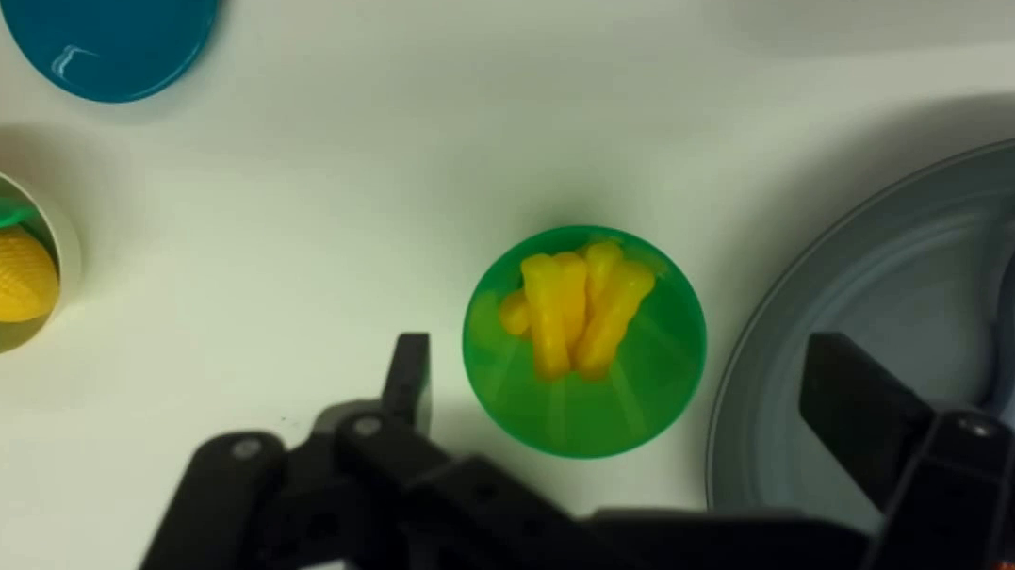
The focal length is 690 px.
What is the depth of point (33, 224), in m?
0.283
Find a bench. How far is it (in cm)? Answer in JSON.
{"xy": [326, 209], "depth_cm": 30.1}
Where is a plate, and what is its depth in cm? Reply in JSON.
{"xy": [107, 10], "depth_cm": 28.9}
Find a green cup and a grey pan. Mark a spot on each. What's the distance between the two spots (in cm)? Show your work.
Green cup: at (591, 406), depth ≈ 24.0 cm
Grey pan: at (873, 293), depth ≈ 27.7 cm
Difference in the image plane ≈ 12.4 cm
Depth difference = 27.7 - 24.0 = 3.7 cm
Total distance = √(difference in the image plane² + depth difference²) = √(12.4² + 3.7²) = 12.9 cm
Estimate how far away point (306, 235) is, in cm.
30.3
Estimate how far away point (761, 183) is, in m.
0.281
